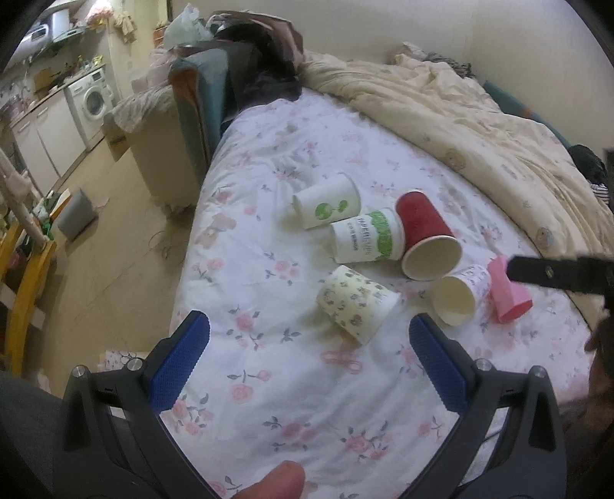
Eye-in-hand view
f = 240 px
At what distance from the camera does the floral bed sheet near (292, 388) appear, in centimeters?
Approximately 20.6 cm.

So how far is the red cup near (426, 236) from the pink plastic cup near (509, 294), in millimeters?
They're about 169 mm apart.

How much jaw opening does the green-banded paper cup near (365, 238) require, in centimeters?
My estimate is 6.1 cm.

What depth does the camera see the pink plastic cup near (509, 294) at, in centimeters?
Its depth is about 24.6 cm.

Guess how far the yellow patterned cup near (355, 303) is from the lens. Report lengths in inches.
8.6 in, roughly.

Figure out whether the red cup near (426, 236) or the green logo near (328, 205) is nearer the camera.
The red cup, it seems.

